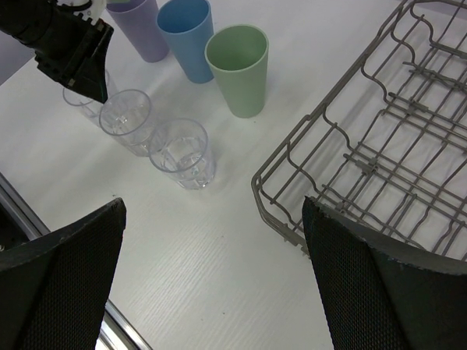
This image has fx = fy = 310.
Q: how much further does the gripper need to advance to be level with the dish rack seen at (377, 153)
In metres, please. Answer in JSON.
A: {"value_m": 0.21}
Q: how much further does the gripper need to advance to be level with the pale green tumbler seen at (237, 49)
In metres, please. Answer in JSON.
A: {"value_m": 0.34}
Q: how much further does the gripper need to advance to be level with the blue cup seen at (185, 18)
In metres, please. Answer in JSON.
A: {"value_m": 0.43}
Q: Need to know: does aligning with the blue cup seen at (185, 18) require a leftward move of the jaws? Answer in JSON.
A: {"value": true}
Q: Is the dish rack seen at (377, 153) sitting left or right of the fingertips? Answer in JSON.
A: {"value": "right"}
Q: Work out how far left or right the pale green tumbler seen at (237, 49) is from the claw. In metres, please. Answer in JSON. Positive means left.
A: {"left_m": -0.04}
